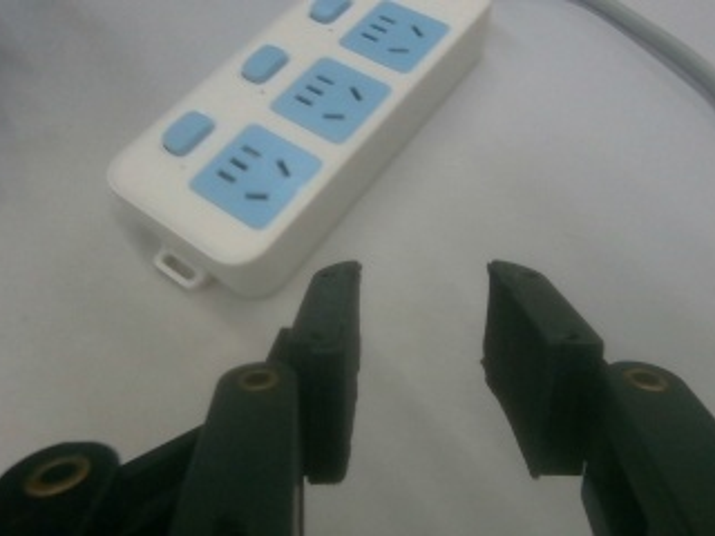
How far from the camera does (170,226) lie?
16.0 centimetres

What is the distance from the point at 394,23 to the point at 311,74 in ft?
0.143

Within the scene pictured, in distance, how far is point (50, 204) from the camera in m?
0.202

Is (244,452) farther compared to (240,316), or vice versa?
(240,316)

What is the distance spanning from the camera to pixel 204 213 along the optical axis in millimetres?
161

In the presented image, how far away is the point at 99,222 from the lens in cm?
19.6

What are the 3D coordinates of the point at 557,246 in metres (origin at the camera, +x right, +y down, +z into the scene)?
(0.076, -0.008, 0.179)

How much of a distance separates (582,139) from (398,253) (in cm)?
9.6

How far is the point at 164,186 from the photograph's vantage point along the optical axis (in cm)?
16.7

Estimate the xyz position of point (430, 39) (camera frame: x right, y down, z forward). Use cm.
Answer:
(2.9, -9.2, 19.3)

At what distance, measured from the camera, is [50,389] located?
167 millimetres

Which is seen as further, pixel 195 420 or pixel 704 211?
pixel 704 211

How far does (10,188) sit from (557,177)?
225mm

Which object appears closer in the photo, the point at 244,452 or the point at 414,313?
the point at 244,452

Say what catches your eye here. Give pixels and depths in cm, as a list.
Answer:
- strip (304,139): 17.3 cm

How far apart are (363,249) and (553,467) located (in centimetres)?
11.8

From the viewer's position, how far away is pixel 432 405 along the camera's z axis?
6.18 inches

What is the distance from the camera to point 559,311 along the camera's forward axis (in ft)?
0.266
